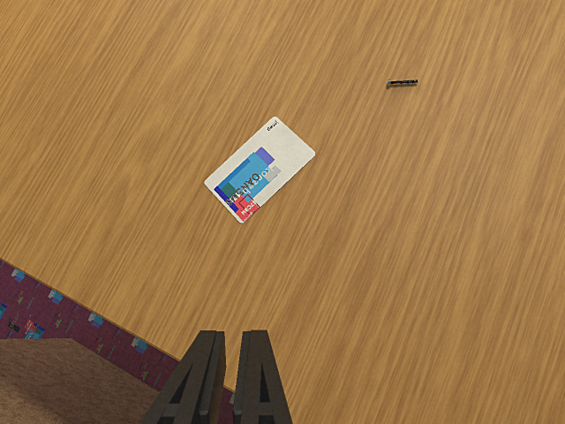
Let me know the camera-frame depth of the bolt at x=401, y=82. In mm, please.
345 millimeters

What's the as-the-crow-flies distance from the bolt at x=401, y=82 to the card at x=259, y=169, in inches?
5.5 inches

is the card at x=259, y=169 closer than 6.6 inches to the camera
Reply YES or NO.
NO

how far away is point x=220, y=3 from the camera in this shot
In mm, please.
414 millimeters

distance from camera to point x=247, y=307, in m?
0.322 meters

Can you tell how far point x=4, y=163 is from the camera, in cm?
41.3 centimeters

